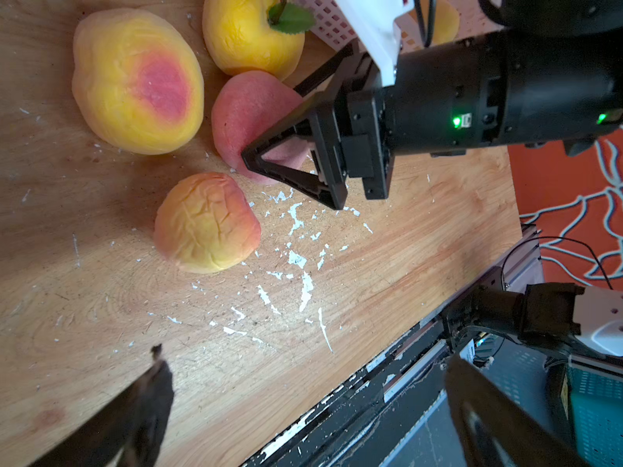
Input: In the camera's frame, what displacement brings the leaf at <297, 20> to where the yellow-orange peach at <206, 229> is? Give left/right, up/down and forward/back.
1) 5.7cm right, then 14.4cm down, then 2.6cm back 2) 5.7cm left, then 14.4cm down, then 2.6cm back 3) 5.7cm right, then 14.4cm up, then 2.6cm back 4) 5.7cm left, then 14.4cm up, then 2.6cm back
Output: 2) 5.7cm left, then 14.4cm down, then 2.6cm back
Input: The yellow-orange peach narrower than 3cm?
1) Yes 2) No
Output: 2) No
